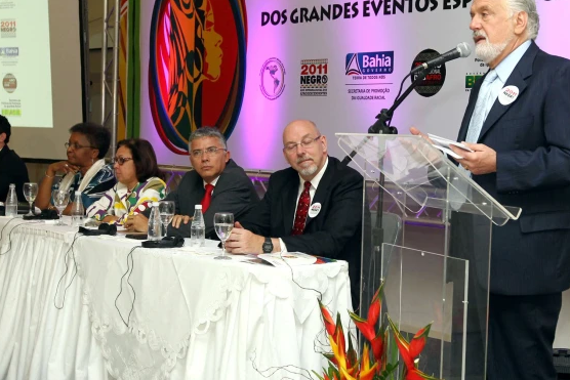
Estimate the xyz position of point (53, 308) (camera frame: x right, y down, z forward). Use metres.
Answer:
(-1.01, 0.52, 3.73)

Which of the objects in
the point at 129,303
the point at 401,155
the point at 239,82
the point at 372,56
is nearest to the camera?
the point at 401,155

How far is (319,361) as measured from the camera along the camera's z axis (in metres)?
2.97

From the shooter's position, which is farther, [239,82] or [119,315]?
[239,82]

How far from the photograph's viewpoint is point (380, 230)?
237 centimetres

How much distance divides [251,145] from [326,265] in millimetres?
3097

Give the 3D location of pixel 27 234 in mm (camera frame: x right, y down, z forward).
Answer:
(-1212, 207, 4002)

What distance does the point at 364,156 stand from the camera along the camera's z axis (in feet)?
7.71

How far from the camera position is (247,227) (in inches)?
151

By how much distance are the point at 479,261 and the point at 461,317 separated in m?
0.14

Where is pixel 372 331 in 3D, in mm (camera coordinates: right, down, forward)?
(172, 277, 1663)

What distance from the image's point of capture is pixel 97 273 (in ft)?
11.5

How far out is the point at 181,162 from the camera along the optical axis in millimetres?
6560

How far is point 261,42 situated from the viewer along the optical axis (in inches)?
234

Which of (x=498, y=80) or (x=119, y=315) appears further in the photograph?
(x=119, y=315)

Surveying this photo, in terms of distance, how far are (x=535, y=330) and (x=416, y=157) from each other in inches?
25.9

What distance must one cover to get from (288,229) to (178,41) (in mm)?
3378

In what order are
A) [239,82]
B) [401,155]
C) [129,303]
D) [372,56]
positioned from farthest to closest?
1. [239,82]
2. [372,56]
3. [129,303]
4. [401,155]

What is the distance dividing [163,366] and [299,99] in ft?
9.33

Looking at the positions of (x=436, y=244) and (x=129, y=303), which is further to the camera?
(x=129, y=303)

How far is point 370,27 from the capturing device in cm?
517

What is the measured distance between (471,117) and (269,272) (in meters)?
0.84

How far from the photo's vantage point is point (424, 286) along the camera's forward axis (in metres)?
2.12
